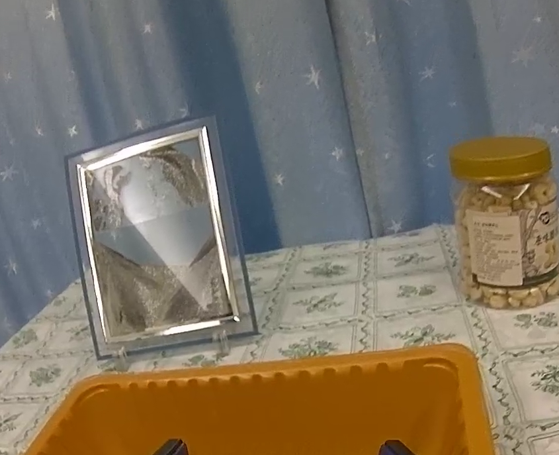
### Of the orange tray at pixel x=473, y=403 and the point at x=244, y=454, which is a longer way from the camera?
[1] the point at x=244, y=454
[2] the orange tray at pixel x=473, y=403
1

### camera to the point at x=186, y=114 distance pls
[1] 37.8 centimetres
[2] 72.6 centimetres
2

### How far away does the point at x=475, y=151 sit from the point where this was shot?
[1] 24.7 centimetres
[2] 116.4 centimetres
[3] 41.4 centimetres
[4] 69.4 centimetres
3

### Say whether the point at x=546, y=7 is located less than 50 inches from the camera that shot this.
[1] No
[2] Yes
2

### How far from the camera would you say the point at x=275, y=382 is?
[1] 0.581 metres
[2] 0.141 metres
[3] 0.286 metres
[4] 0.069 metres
3

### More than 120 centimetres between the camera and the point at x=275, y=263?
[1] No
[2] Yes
1

